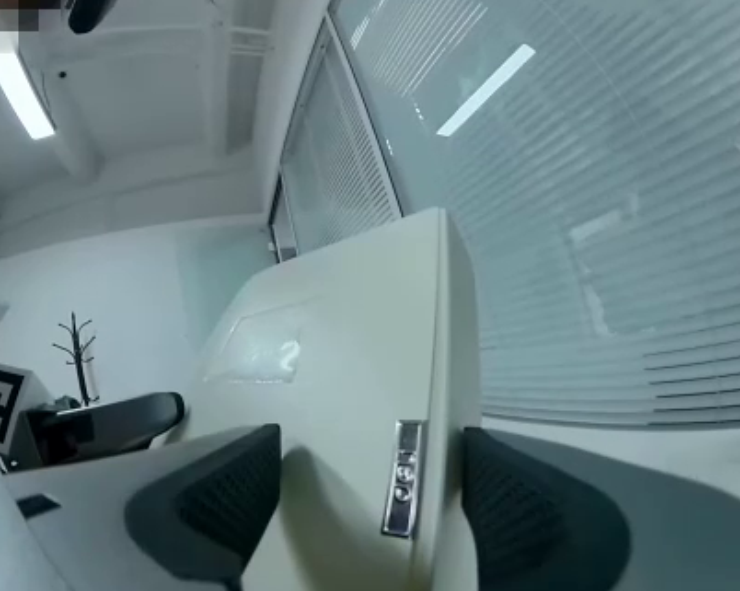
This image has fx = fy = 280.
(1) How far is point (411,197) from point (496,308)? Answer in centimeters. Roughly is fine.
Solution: 36 cm.
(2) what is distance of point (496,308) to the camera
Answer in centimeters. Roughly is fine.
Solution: 53 cm.
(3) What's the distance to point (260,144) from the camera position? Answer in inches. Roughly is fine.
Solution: 89 in.
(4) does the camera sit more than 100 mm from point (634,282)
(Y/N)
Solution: Y.
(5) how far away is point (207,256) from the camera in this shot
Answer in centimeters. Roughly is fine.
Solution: 221 cm.
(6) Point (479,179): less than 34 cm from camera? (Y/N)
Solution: N.
